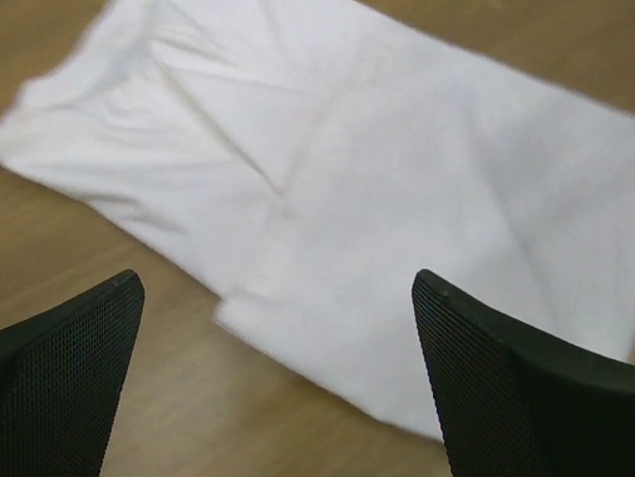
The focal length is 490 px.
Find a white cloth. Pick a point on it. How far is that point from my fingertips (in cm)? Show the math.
Where the fingertips would meet: at (274, 281), depth ≈ 14.9 cm
White cloth: at (305, 150), depth ≈ 32.7 cm
Forward = object depth − fingertip depth = 32.7 − 14.9 = 17.8 cm
Right of the fingertips ≈ 1.3 cm
Down from the fingertips ≈ -6.5 cm
Total distance = √(forward² + right² + down²) = √(17.8² + 1.3² + (-6.5)²) = 19.0 cm
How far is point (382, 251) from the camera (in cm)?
31.1
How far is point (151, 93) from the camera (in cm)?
34.3
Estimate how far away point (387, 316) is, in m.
0.301
